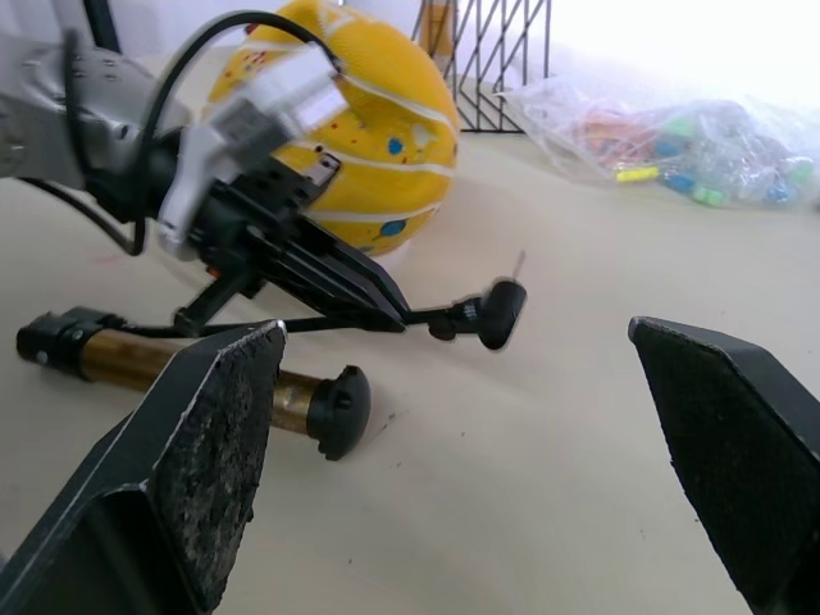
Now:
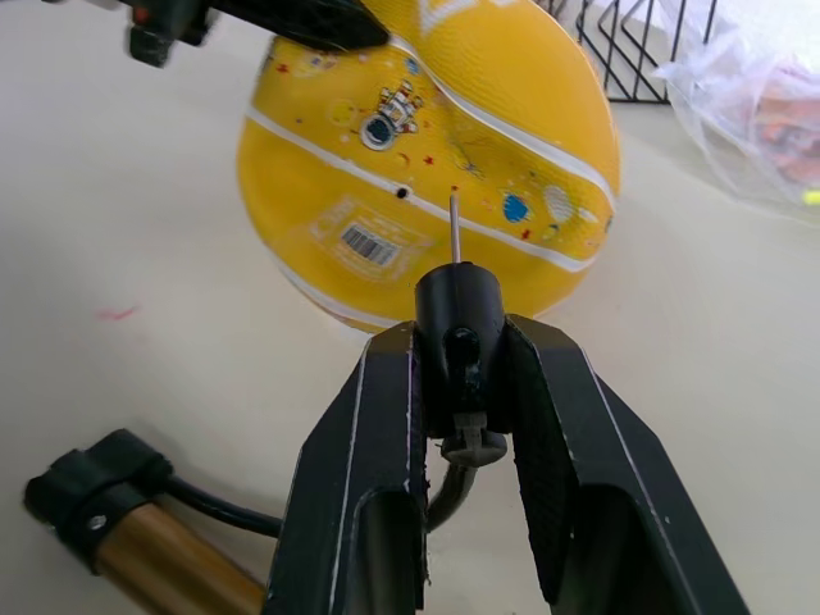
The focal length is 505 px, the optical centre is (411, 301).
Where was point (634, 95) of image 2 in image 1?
[500, 127]
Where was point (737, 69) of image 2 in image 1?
[567, 103]
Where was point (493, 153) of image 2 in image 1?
[377, 112]
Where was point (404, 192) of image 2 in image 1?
[320, 148]
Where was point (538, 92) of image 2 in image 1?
[398, 67]
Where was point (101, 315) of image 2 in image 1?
[89, 261]
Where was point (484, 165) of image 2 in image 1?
[373, 122]
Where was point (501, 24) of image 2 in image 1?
[372, 30]
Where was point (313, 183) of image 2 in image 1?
hidden
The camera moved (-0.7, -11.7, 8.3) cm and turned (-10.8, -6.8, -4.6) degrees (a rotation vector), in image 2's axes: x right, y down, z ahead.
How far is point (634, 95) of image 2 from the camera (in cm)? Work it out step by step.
Match in image 1: (500, 127)
Lens distortion: small
With the camera's turn undone = (500, 127) rotated by (10.8, 6.8, 4.6) degrees = (594, 15)
Shift in y = 15 − 95 = -80 px
Pixels from centre = 15 − 301 = -286 px
Depth = (focal length × move down − pixels from centre × move ahead) / shift = (505 × (-11.7) − (-286) × 8.3) / (-80) = (-5908.5 − (-2373.8)) / (-80) = -3534.7 / (-80) = 44.2 cm
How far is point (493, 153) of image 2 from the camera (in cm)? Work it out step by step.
Match in image 1: (377, 112)
Lens distortion: small
With the camera's turn undone = (377, 112) rotated by (10.8, 6.8, 4.6) degrees = (458, -6)
Shift in y = -6 − 153 = -159 px
Pixels from centre = -6 − 301 = -307 px
Depth = (focal length × move down − pixels from centre × move ahead) / shift = (505 × (-11.7) − (-307) × 8.3) / (-159) = (-5908.5 − (-2548.1)) / (-159) = -3360.4 / (-159) = 21.1 cm
